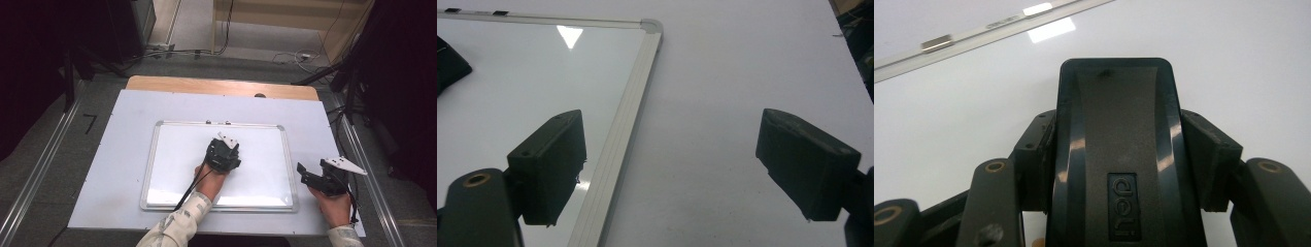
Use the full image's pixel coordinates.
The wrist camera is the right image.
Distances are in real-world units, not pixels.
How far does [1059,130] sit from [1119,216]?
36mm

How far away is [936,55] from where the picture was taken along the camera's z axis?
14.3 cm

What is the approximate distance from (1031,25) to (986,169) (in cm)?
12.0

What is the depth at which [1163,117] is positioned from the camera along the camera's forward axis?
8.6 cm

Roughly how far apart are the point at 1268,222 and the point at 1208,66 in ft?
0.372

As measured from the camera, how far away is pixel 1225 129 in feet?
0.399

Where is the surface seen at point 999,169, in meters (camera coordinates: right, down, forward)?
(-0.028, 0.014, 0.067)

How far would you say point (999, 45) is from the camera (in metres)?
0.148

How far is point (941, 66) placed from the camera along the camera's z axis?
14.0 cm

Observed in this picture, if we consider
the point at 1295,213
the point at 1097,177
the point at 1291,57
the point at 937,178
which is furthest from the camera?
the point at 1291,57

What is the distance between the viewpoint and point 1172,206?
0.236 ft

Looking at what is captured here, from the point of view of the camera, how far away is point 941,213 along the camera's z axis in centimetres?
6.2

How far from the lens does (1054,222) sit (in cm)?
7.1

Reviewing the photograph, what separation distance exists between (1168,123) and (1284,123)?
87 mm

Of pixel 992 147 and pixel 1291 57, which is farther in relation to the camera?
pixel 1291 57

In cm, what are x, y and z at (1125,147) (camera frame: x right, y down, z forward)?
(1.1, 0.9, 8.0)

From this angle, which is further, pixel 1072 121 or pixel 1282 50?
pixel 1282 50

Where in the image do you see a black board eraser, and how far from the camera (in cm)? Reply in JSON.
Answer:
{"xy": [1116, 170], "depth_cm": 7.6}
